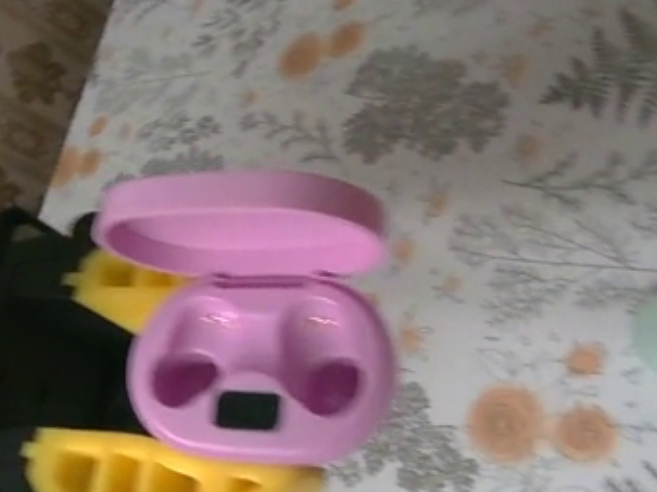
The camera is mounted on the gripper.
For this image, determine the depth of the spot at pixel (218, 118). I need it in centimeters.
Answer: 63.4 centimeters
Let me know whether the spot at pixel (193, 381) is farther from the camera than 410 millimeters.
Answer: no
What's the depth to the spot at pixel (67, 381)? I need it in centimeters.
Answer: 20.3 centimeters
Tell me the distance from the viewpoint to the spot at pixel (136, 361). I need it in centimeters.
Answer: 16.7 centimeters
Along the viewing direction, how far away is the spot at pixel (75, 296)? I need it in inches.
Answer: 7.2 inches
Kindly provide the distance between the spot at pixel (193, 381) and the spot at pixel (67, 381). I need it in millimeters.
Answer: 54 millimeters
